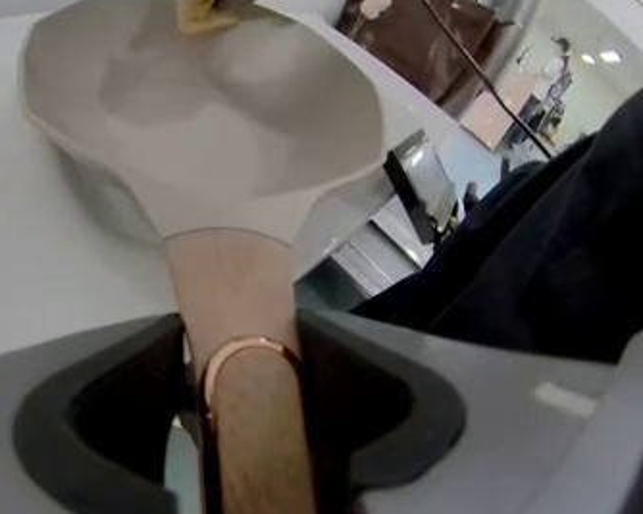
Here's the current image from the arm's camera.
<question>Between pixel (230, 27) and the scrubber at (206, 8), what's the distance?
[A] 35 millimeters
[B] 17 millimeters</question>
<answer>[A]</answer>
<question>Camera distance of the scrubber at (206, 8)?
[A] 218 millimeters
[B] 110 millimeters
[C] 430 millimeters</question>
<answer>[A]</answer>
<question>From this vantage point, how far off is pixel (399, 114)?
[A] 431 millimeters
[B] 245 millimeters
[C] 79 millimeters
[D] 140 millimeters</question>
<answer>[A]</answer>
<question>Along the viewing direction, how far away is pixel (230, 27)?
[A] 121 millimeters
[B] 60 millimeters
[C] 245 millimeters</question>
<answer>[C]</answer>
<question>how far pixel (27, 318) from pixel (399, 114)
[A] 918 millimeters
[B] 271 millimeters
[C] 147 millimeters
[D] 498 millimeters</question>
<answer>[D]</answer>
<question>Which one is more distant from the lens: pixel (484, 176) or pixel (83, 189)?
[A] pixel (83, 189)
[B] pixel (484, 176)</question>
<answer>[B]</answer>
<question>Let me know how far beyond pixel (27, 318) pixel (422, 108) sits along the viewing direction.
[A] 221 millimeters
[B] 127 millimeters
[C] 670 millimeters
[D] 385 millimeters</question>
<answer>[D]</answer>
